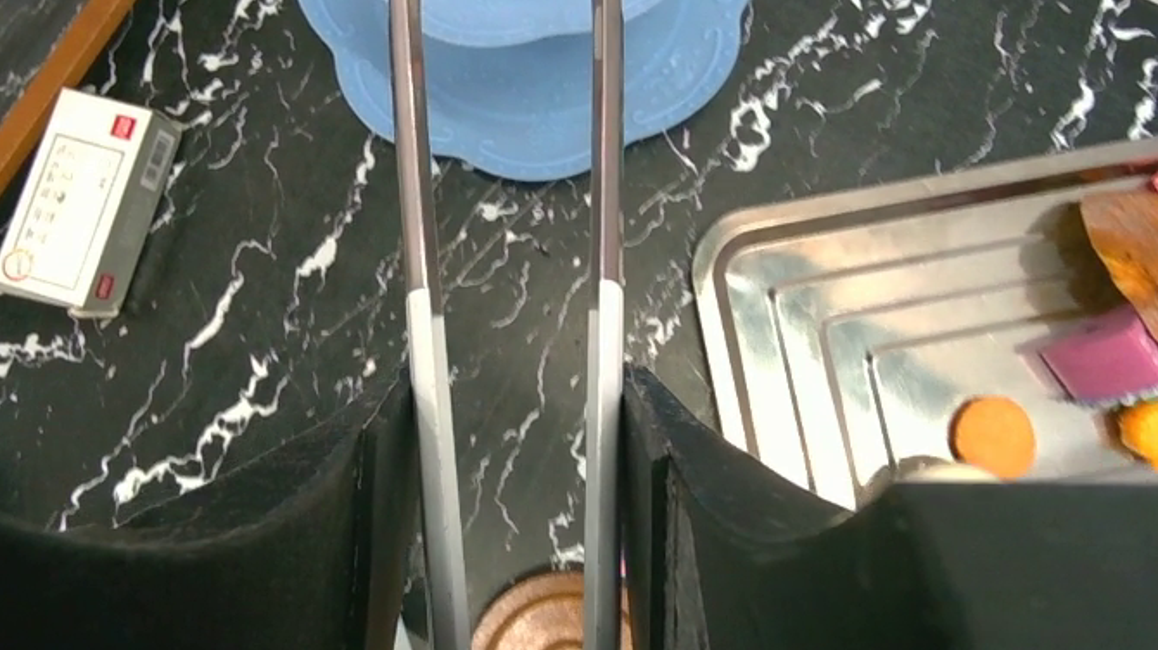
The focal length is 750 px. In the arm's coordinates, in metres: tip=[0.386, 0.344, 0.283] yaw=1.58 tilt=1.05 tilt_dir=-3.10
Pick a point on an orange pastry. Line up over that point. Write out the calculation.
Orange pastry: at (991, 434)
Going straight down, the gripper lands at: (568, 409)
Gap right in the picture ≈ 0.221 m
Gap up in the picture ≈ -0.016 m
Picture right, in the arm's axes = (cos(yaw), sin(yaw)) = (cos(1.58), sin(1.58)) = (-0.009, 1.000)
Picture up, in the arm's axes = (-sin(yaw), cos(yaw)) = (-1.000, -0.009)
Move = gap right * picture right + gap up * picture up = 0.221 * (-0.009, 1.000) + (-0.016) * (-1.000, -0.009) = (0.014, 0.221) m
Goal = tip + move = (0.386, 0.344) + (0.014, 0.221) = (0.400, 0.565) m
Distance to move = sqrt(0.014^2 + 0.221^2) = 0.221 m
Lined up already (within 0.02 m)? 0.221 >= 0.02, so no
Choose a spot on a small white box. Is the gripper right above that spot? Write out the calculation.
Small white box: at (106, 152)
Going straight down, the gripper lands at: (568, 409)
Gap right in the picture ≈ -0.243 m
Gap up in the picture ≈ 0.136 m
Picture right, in the arm's axes = (cos(yaw), sin(yaw)) = (cos(1.58), sin(1.58)) = (-0.009, 1.000)
Picture up, in the arm's axes = (-sin(yaw), cos(yaw)) = (-1.000, -0.009)
Move = gap right * picture right + gap up * picture up = -0.243 * (-0.009, 1.000) + 0.136 * (-1.000, -0.009) = (-0.134, -0.244) m
Goal = tip + move = (0.386, 0.344) + (-0.134, -0.244) = (0.252, 0.100) m
Distance to move = sqrt((-0.134)^2 + (-0.244)^2) = 0.278 m
Lined up (within 0.02 m)? 0.278 >= 0.02, so no
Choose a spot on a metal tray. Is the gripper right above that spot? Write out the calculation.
Metal tray: at (884, 291)
Going straight down, the gripper lands at: (568, 409)
Gap right in the picture ≈ 0.174 m
Gap up in the picture ≈ 0.061 m
Picture right, in the arm's axes = (cos(yaw), sin(yaw)) = (cos(1.58), sin(1.58)) = (-0.009, 1.000)
Picture up, in the arm's axes = (-sin(yaw), cos(yaw)) = (-1.000, -0.009)
Move = gap right * picture right + gap up * picture up = 0.174 * (-0.009, 1.000) + 0.061 * (-1.000, -0.009) = (-0.063, 0.173) m
Goal = tip + move = (0.386, 0.344) + (-0.063, 0.173) = (0.323, 0.517) m
Distance to move = sqrt((-0.063)^2 + 0.173^2) = 0.184 m
Lined up (within 0.02 m)? 0.184 >= 0.02, so no
